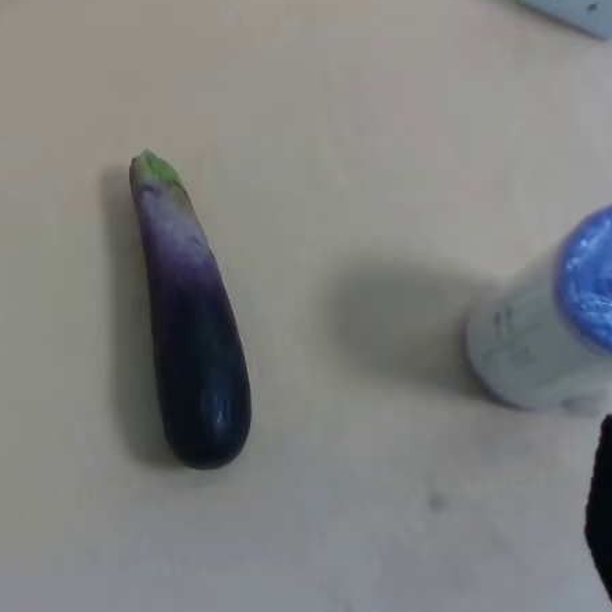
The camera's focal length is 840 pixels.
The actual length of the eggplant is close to 14.4 centimetres.
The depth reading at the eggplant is 37.0 centimetres.
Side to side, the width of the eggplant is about 3.7 centimetres.
